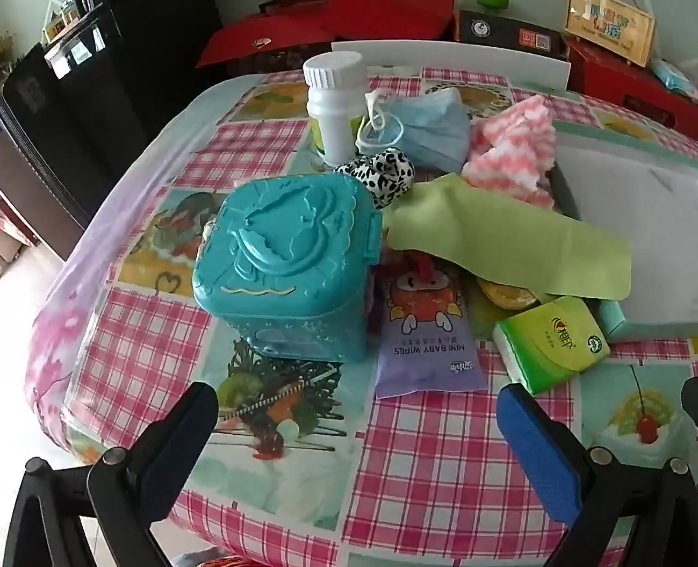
Q1. Depth of the spot at (379, 343) from the viewer? Answer in a sentence.
A1. The distance between the camera and the spot at (379, 343) comes out to 196 millimeters.

Q2. Depth of the spot at (91, 409) from the viewer? Answer in a sentence.
A2. The distance between the camera and the spot at (91, 409) comes out to 189 millimeters.

Q3. Depth of the spot at (462, 317) from the viewer? Answer in a sentence.
A3. The distance between the camera and the spot at (462, 317) comes out to 186 millimeters.

Q4. Depth of the spot at (518, 362) from the viewer? Answer in a sentence.
A4. The distance between the camera and the spot at (518, 362) comes out to 156 millimeters.

Q5. Depth of the spot at (593, 383) from the viewer? Answer in a sentence.
A5. The distance between the camera and the spot at (593, 383) comes out to 158 millimeters.

Q6. Depth of the spot at (254, 499) from the viewer? Answer in a sentence.
A6. The distance between the camera and the spot at (254, 499) comes out to 149 millimeters.

